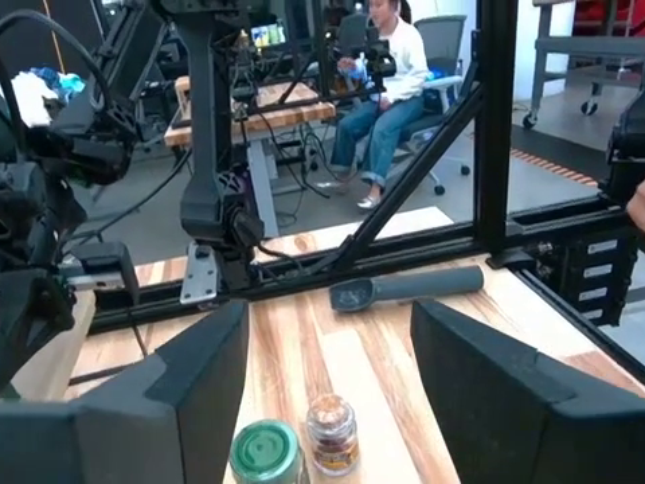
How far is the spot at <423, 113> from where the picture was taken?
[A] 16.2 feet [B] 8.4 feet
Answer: B
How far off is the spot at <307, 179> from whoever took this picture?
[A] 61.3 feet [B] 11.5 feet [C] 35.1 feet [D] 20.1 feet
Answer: B
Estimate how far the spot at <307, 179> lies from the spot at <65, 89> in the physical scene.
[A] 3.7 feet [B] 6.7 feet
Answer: B
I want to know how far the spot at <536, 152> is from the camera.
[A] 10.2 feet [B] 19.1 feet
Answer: A
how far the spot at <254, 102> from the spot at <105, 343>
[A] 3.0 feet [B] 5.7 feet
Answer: B
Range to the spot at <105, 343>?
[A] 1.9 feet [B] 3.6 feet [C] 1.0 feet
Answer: A
